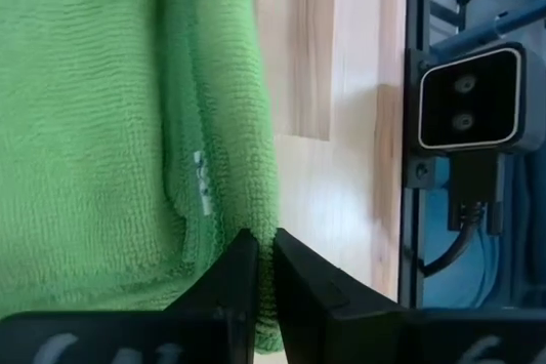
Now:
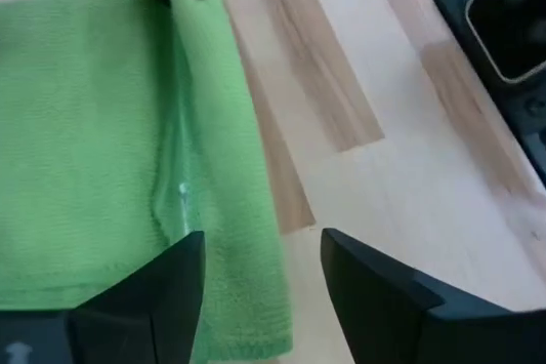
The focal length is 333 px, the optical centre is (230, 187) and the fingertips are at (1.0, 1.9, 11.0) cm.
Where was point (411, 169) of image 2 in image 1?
[333, 177]
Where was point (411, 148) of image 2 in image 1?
[341, 160]
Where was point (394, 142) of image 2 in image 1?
[333, 148]
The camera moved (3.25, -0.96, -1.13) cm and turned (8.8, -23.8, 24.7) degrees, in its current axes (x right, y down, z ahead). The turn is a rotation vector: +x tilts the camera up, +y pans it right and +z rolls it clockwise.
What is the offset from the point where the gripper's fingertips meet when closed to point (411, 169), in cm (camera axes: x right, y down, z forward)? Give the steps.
In image 1: (333, 177)
Lens distortion: small
Without the rotation = (333, 177) rotated by (-8.8, 23.8, -24.7) degrees = (507, 144)
Disparity in x = 507 - 411 = 96 px
Pixels from centre = 507 - 230 = 277 px
Depth = (focal length * move right - pixels from centre * move ahead) / disparity = (333 * 3.25 - 277 * (-1.13)) / 96 = (1082.25 - (-313.01)) / 96 = 1395.26 / 96 = 14.5 cm
Right of the camera = (x - centre x) * depth / focal length = (411 - 230) * 14.5 / 333 = 7.9 cm
Down from the camera = (y - centre y) * depth / focal length = (169 - 187) * 14.5 / 333 = -0.8 cm
From the fingertips = (right, down, depth) - fingertips = (7.9, -0.8, 14.5) - (1.0, 1.9, 11.0) = (6.9, -2.7, 3.5) cm
If I closed now, would that point be between the fingertips? no
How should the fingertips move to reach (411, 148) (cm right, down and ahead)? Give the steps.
In image 1: (341, 160)
Lens distortion: small
Without the rotation = (341, 160) rotated by (-8.8, 23.8, -24.7) degrees = (506, 121)
Disparity in x = 506 - 411 = 95 px
Pixels from centre = 506 - 230 = 276 px
Depth = (focal length * move right - pixels from centre * move ahead) / disparity = (333 * 3.25 - 276 * (-1.13)) / 95 = (1082.25 - (-311.88)) / 95 = 1394.13 / 95 = 14.7 cm
Right of the camera = (x - centre x) * depth / focal length = (411 - 230) * 14.7 / 333 = 8.0 cm
Down from the camera = (y - centre y) * depth / focal length = (148 - 187) * 14.7 / 333 = -1.7 cm
From the fingertips = (right, down, depth) - fingertips = (8.0, -1.7, 14.7) - (1.0, 1.9, 11.0) = (7.0, -3.6, 3.7) cm
If I closed now, would that point be between the fingertips? no
